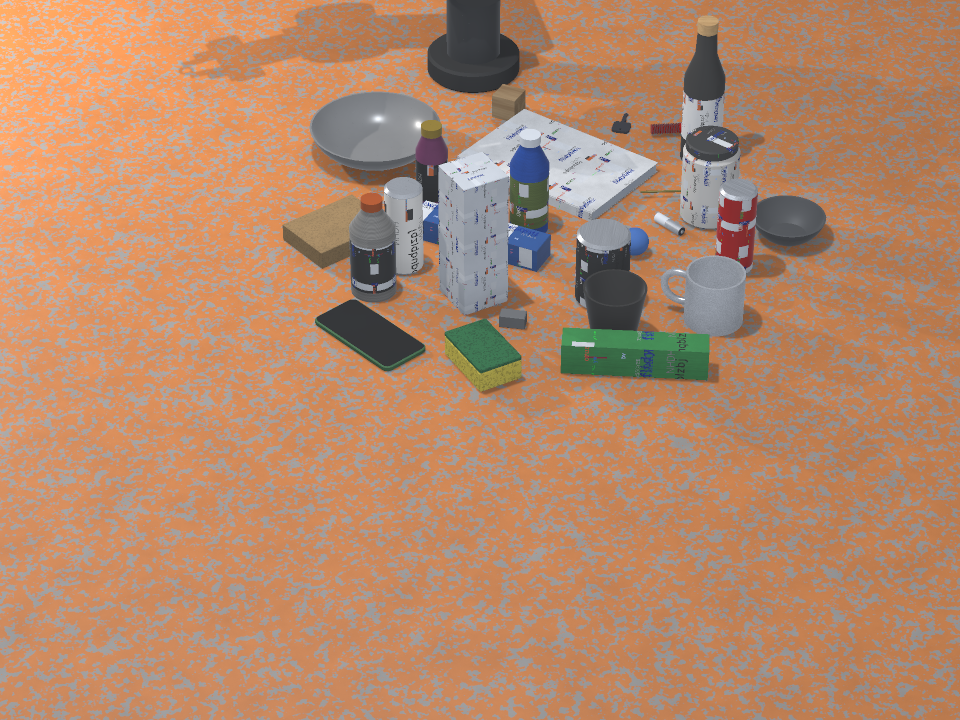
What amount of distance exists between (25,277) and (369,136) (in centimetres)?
59.1

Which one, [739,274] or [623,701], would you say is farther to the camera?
[739,274]

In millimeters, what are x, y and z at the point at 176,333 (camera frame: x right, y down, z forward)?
(-412, -36, 3713)

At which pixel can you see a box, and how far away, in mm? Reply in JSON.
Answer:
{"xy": [635, 353], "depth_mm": 3613}

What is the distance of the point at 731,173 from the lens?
386.1 cm

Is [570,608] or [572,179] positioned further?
[572,179]

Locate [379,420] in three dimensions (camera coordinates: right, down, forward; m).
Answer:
(-0.131, 0.079, 3.562)

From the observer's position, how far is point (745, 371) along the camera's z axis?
364.7 cm

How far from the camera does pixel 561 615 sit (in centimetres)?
326.4

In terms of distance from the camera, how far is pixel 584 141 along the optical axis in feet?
13.353

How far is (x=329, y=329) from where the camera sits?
12.163ft

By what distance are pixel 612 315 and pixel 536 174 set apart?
0.965ft

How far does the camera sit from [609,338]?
3.626 metres

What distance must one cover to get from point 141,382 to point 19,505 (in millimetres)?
283

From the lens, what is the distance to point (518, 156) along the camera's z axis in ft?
12.577

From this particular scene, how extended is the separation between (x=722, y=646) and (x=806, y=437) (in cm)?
41.6

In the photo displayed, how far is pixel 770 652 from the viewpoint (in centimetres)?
321.3

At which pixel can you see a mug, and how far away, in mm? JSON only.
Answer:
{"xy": [710, 294], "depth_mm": 3669}

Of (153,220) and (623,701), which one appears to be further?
(153,220)
